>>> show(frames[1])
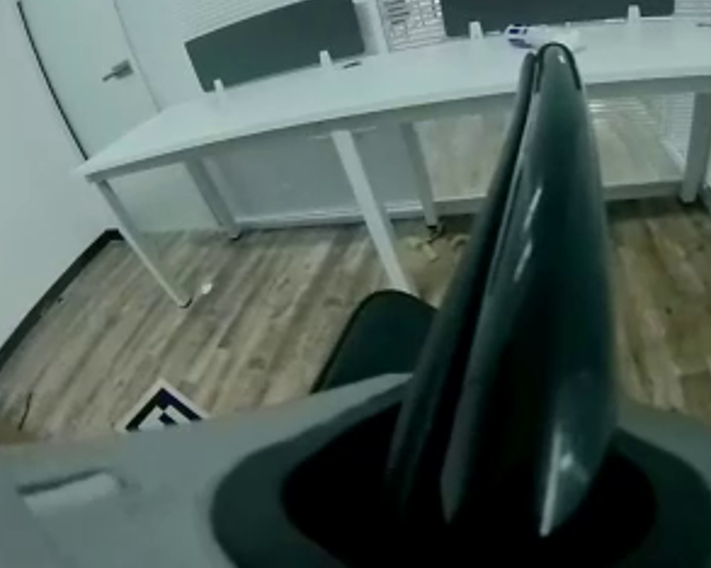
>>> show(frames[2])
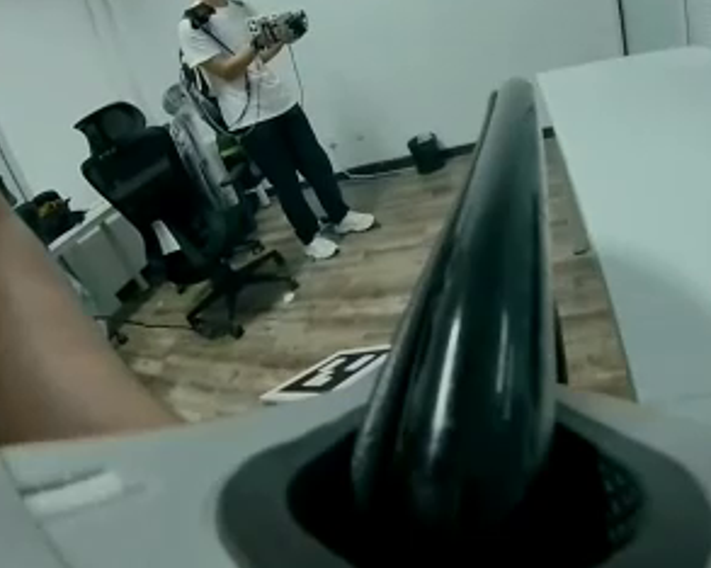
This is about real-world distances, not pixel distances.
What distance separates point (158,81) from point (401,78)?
Measured point to point, point (158,81) and point (401,78) are 250.0 cm apart.
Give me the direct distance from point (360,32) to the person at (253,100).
As the crow flies, point (360,32) to the person at (253,100) is 104.8 cm.
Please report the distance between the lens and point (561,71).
The camera is separated from point (561,71) by 92.3 cm.
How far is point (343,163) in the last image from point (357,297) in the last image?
The real-world distance between point (343,163) in the last image and point (357,297) in the last image is approximately 158.4 cm.
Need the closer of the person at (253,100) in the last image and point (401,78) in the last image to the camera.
Between the person at (253,100) in the last image and point (401,78) in the last image, the one that comes first in depth is the person at (253,100) in the last image.
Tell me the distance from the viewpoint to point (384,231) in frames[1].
Point (384,231) in frames[1] has a depth from the camera of 103.8 cm.
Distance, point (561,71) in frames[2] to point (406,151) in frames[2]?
The estimated distance from point (406,151) in frames[2] to point (561,71) in frames[2] is 179.2 cm.
